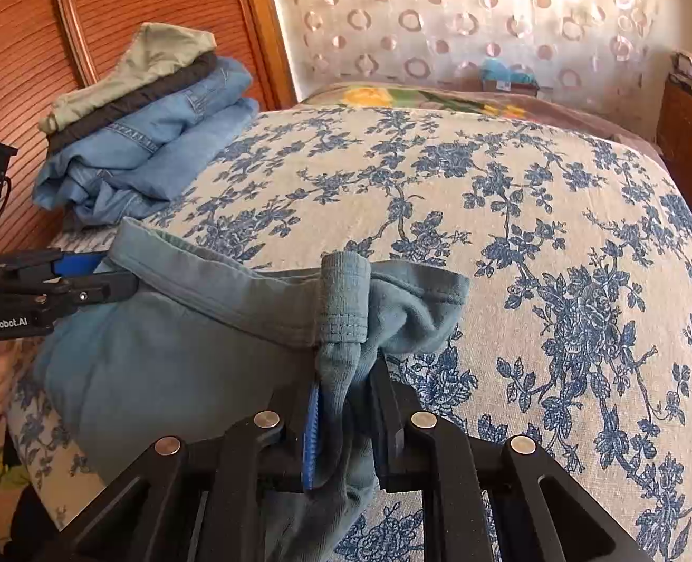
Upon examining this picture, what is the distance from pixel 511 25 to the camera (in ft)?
3.894

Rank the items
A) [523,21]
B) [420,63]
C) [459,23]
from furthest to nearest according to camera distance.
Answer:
[420,63] > [459,23] > [523,21]

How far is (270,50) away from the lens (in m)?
1.079

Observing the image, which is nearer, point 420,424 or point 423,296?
point 420,424

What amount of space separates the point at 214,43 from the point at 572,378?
457 mm

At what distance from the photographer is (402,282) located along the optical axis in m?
0.121

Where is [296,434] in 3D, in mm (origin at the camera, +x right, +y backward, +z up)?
(-12, -73, -38)

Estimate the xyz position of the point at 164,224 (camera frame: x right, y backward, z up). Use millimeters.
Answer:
(-159, -251, 49)

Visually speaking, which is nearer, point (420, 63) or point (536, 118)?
point (536, 118)

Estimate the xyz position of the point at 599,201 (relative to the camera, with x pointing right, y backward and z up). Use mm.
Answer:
(191, -184, 59)

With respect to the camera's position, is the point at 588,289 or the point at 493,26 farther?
the point at 493,26

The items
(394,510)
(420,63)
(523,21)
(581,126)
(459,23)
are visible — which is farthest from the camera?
(420,63)

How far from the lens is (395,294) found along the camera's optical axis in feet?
0.377

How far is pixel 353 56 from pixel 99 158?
6.577 ft

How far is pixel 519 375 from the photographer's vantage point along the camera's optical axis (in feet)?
0.401

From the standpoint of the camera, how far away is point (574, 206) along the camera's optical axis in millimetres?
184

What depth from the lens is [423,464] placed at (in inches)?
2.61

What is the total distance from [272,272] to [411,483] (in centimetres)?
14.3

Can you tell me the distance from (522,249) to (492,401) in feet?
0.309

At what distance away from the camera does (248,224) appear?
0.225m

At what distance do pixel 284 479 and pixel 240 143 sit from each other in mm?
363

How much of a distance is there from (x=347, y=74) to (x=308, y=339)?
219.9 cm

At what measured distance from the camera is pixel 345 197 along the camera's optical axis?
0.227 m
